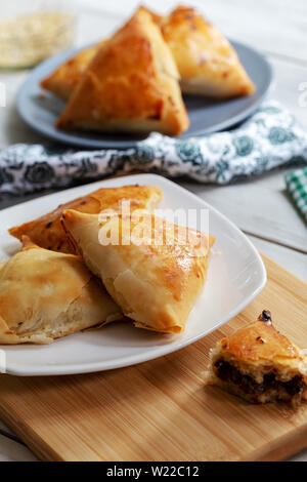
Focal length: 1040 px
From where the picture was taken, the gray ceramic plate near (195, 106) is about 94.5 cm away.
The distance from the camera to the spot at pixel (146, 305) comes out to 65.8 cm.
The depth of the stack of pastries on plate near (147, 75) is 88.9 cm.
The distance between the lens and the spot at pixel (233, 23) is 118.0 cm.
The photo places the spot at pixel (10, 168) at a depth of 85.7 cm.
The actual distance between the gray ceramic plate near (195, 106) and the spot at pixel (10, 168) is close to 19.1 cm.
